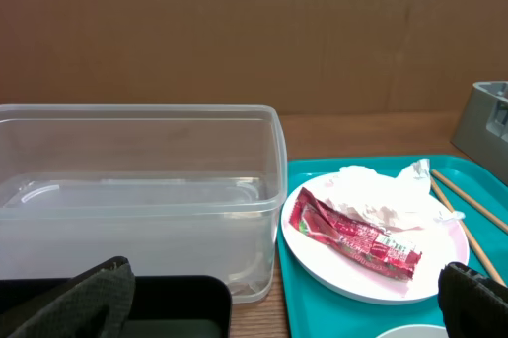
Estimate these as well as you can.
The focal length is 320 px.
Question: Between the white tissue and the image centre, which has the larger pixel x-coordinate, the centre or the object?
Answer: the object

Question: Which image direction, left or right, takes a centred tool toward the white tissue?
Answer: right

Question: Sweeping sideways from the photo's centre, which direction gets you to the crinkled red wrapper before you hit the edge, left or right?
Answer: right

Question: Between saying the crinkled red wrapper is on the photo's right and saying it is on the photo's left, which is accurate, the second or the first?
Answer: the first

